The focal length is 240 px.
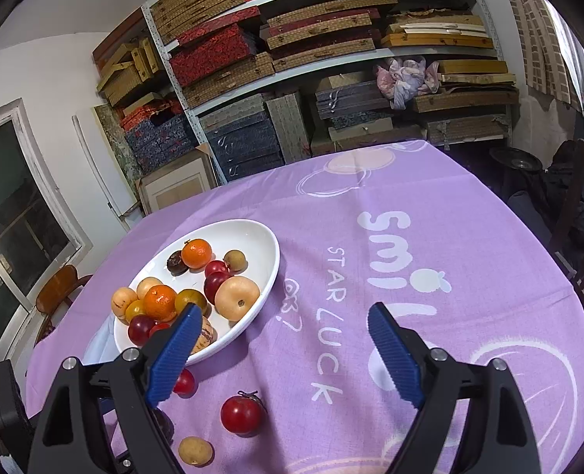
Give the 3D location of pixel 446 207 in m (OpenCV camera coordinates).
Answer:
(0.219, -0.043, 0.287)

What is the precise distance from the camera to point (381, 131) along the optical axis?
3.668 ft

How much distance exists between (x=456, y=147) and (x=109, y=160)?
2.169 metres

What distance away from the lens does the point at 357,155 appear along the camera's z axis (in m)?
0.535

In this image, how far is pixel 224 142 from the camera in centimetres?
130.3

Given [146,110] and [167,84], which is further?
[167,84]

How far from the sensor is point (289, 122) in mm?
1212

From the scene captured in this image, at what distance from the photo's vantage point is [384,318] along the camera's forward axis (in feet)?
0.307

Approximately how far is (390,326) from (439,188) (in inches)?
13.10

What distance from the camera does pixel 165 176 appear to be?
1.353 meters

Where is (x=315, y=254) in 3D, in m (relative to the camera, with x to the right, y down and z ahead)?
(0.029, 0.021, 0.296)

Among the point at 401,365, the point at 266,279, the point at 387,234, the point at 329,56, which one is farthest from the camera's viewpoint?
the point at 329,56

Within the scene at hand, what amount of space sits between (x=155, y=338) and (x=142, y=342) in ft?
0.666

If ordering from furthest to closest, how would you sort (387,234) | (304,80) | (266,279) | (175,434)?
(304,80)
(387,234)
(266,279)
(175,434)

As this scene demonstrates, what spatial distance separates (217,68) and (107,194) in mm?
1073

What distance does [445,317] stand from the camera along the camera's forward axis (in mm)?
172

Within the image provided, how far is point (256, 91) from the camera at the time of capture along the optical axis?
3.793 feet

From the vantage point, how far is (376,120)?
1096mm

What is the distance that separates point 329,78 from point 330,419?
1322 mm

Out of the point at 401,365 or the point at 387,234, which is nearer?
the point at 401,365

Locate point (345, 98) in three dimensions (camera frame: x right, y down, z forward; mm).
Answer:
(283, -716, 1069)

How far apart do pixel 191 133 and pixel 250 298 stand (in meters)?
1.444

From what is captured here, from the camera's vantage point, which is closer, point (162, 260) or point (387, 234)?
point (387, 234)
